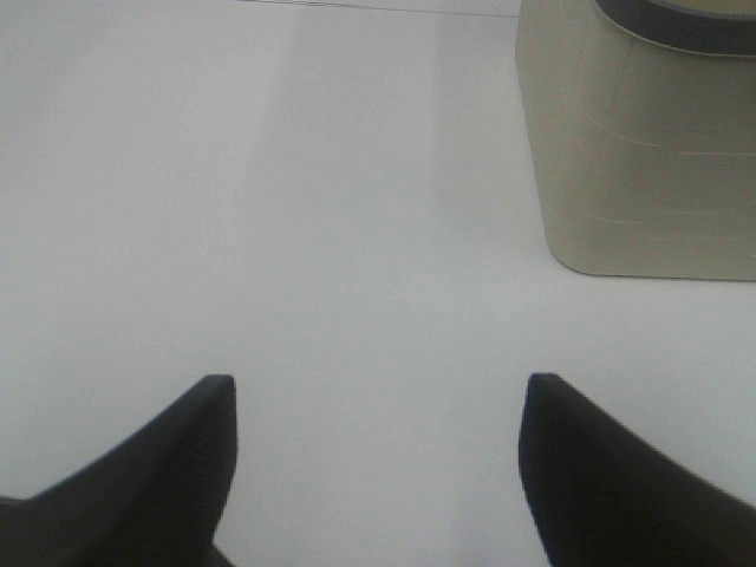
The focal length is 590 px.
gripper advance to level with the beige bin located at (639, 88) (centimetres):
21.8
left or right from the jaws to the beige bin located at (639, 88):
right
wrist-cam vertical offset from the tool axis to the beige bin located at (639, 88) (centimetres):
4.7 up
